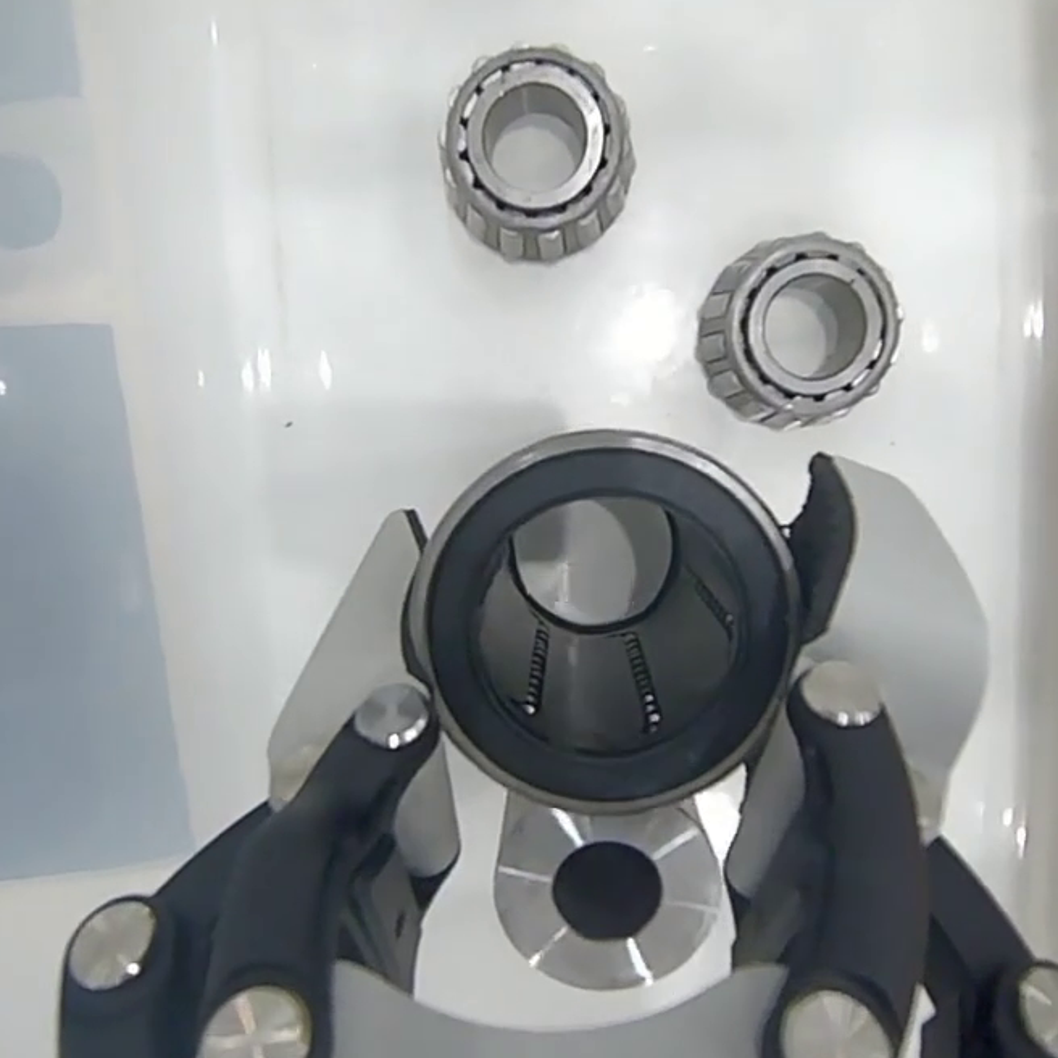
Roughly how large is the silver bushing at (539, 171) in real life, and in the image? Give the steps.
Actual size: about 3.8 cm
Edge pixels: (520, 49), (554, 262)
Apparent size = sqrt((554 - 520)^2 + (262 - 49)^2) = 216 px
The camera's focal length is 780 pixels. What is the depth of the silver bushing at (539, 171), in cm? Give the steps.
Depth = focal length * actual size / apparent size = 780 * 3.8 / 216 = 13.7 cm
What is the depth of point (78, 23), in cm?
15.3
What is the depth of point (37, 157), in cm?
15.8
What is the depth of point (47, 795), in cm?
17.9
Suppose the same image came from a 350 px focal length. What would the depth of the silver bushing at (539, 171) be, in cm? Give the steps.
Depth = focal length * actual size / apparent size = 350 * 3.8 / 216 = 6.2 cm
